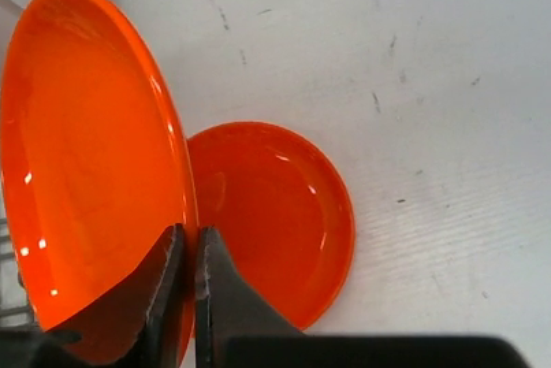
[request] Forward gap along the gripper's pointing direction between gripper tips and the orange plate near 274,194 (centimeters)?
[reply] 14.2 cm.
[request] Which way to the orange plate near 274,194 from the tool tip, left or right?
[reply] Right.
